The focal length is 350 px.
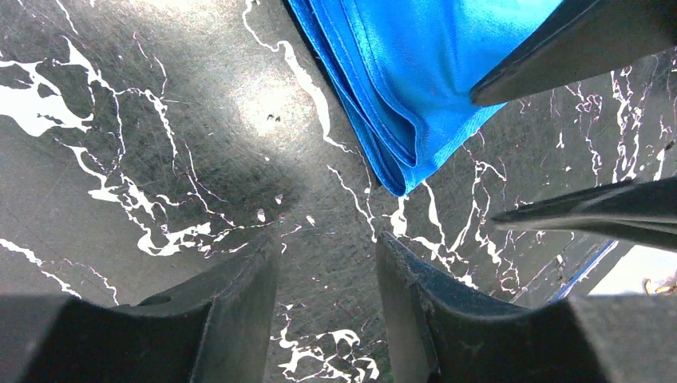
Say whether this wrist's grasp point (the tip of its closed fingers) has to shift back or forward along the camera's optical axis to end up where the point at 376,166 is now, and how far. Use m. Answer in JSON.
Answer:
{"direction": "forward", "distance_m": 0.039}

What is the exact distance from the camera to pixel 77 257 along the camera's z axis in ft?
0.462

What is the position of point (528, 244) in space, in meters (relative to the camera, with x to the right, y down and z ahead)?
(0.179, 0.045, 0.311)

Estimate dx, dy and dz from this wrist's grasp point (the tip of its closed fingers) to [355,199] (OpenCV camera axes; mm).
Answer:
(16, -15, 48)

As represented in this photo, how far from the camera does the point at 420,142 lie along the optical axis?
0.178 m

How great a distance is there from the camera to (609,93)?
0.917ft

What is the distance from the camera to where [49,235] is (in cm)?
13.4

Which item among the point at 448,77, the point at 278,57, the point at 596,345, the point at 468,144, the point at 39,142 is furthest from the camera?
the point at 468,144

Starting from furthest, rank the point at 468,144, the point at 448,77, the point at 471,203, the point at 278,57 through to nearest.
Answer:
the point at 471,203 > the point at 468,144 > the point at 448,77 > the point at 278,57

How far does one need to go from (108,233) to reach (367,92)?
5.13 inches

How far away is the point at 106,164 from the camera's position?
134 millimetres

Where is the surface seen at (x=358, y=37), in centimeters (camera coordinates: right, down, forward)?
(1.2, -7.1, 15.5)

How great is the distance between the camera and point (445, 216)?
0.241 metres

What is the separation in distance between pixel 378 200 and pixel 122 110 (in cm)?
13.7

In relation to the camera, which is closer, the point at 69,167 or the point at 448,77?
the point at 69,167

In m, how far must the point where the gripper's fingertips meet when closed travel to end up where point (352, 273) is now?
0.078

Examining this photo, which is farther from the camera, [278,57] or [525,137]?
[525,137]

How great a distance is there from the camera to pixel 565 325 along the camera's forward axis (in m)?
0.034

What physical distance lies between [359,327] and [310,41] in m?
0.188

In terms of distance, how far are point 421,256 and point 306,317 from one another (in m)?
0.091

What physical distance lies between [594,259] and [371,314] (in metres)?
0.315

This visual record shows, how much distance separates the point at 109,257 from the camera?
147mm

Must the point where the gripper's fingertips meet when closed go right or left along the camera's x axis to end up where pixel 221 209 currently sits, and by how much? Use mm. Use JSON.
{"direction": "left", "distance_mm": 50}

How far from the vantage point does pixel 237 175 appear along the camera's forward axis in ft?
0.525

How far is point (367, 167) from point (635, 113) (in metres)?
0.289

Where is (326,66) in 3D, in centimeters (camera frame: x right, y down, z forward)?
(-0.2, -5.8, 15.6)
